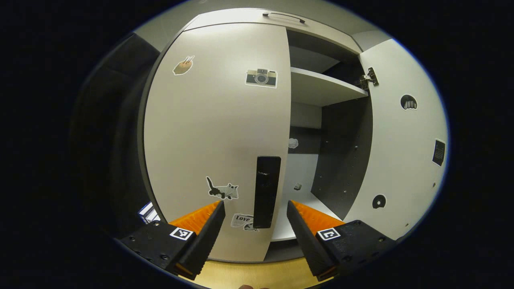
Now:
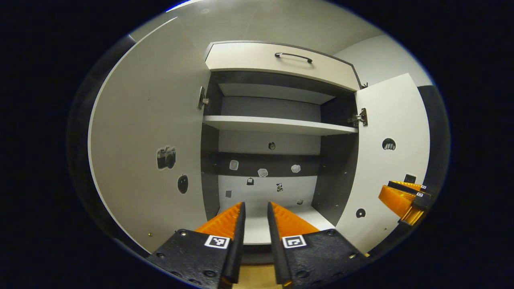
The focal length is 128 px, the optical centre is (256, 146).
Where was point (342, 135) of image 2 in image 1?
[348, 102]
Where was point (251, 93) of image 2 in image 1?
hidden
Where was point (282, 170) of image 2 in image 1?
hidden
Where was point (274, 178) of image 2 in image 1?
hidden
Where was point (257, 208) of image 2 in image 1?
hidden
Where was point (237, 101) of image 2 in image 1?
hidden
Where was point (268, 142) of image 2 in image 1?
hidden
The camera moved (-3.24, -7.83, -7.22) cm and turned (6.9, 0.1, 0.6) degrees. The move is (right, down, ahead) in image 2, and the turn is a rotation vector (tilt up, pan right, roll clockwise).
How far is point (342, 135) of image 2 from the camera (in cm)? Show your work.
Same point in image 1: (348, 102)
Lens distortion: too large to triangulate
Estimated depth ~ 41.1 cm
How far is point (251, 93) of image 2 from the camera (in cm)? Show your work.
Same point in image 1: hidden, so can't triangulate
Estimated depth ~ 49.8 cm
